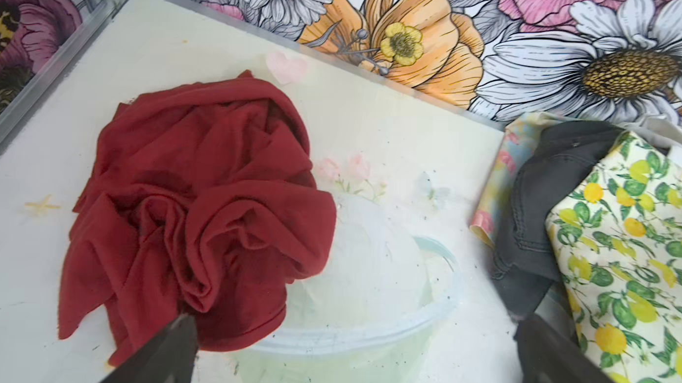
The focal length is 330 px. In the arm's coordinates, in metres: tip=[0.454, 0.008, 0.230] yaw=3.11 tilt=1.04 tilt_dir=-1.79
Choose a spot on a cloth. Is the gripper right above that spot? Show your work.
Cloth: at (194, 211)
Going straight down, the gripper lands at: (273, 356)
Error right in the picture ≈ -0.066 m
Error up in the picture ≈ 0.068 m
Picture right, in the arm's axes = (cos(yaw), sin(yaw)) = (cos(3.11), sin(3.11)) = (-1.000, 0.032)
Picture up, in the arm's axes = (-sin(yaw), cos(yaw)) = (-0.032, -1.000)
Move = error right · picture right + error up · picture up = -0.066 · (-1.000, 0.032) + 0.068 · (-0.032, -1.000) = (0.064, -0.070) m
Target = tip + move = (0.454, 0.008) + (0.064, -0.070) = (0.518, -0.062) m
Length of the move = √(0.064² + (-0.070)²) = 0.095 m
Lined up (within 0.02 m)? 0.095 ≥ 0.02, so no
